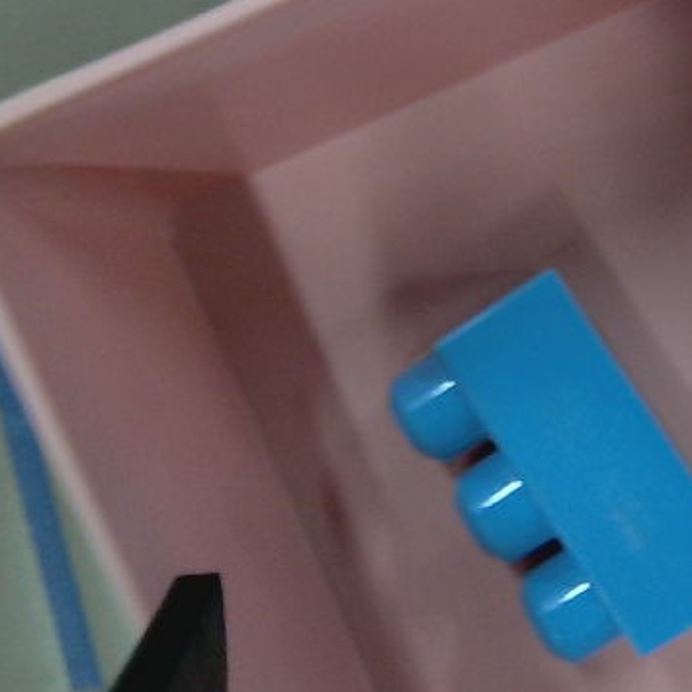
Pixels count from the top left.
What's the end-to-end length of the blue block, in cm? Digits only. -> 9.6
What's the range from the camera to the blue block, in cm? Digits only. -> 23.5
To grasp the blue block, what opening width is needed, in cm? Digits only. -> 5.7
